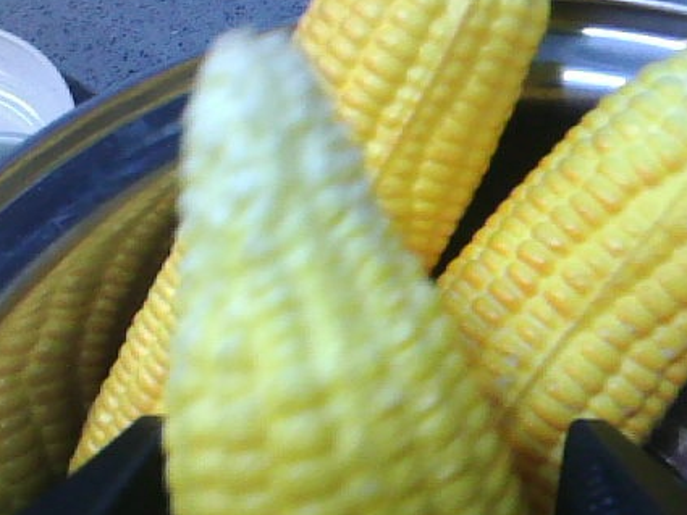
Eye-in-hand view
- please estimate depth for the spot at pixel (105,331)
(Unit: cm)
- 17.7cm.
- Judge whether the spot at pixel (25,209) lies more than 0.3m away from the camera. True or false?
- False.
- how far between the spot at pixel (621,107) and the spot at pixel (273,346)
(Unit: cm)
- 7.3cm.
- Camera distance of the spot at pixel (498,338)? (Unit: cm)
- 12.3cm.
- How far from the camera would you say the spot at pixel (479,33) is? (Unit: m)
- 0.130m.
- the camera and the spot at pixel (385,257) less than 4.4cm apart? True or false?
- False.
